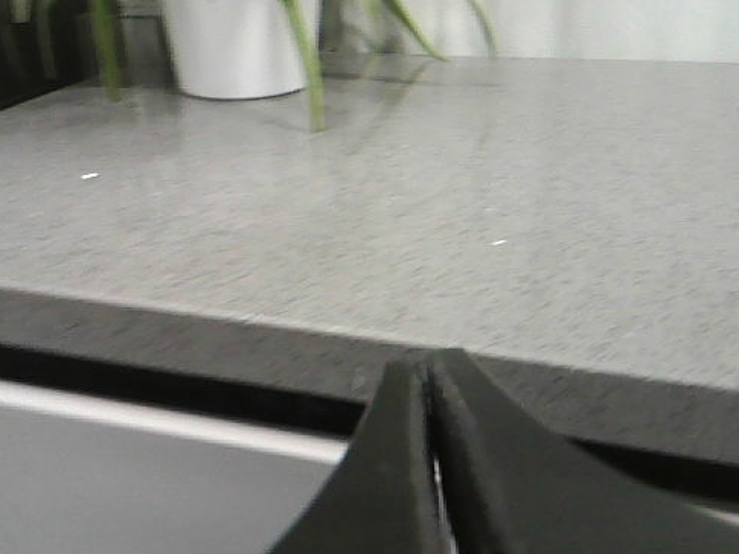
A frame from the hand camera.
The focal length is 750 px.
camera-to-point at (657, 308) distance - 14 in.
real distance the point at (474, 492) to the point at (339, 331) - 10 in.
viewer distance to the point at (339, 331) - 14 in.
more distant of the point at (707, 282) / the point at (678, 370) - The point at (707, 282).
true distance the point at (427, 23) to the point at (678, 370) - 27 in.
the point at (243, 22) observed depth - 26 in.
